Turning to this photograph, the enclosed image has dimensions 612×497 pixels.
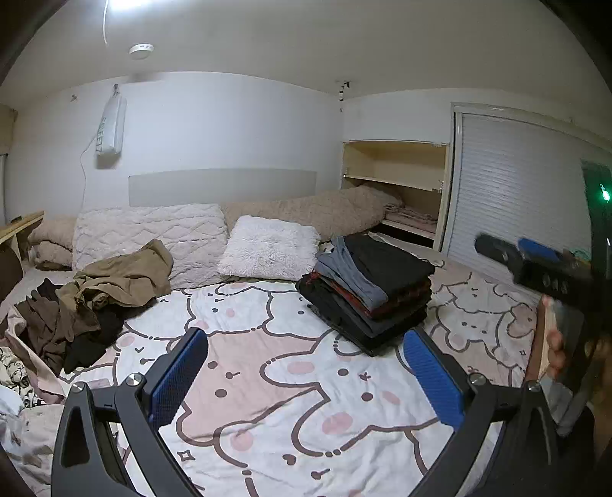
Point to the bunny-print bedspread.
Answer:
(267, 401)

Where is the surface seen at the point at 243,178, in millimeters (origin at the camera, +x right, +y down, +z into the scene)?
(-339, -468, 1234)

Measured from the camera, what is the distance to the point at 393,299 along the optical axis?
19.83 inches

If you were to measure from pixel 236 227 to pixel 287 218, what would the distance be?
1.086 ft

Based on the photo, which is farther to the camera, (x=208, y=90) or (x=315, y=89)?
(x=315, y=89)

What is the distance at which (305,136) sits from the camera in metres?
1.373

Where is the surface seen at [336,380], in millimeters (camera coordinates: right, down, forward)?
(68, 248, 442)

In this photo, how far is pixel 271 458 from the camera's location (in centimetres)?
27.0

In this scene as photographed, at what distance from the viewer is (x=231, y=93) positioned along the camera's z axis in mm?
1000

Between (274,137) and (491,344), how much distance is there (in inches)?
56.84

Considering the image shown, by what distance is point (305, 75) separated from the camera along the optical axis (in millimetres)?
1048

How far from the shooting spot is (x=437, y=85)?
84.8 cm

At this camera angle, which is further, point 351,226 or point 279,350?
point 351,226

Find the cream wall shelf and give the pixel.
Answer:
[397, 179]

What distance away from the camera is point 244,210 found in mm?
1126

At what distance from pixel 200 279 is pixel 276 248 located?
0.983 feet

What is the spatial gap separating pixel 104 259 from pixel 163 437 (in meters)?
0.631

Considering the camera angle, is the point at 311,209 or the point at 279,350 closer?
the point at 279,350

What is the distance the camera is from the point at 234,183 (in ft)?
3.980
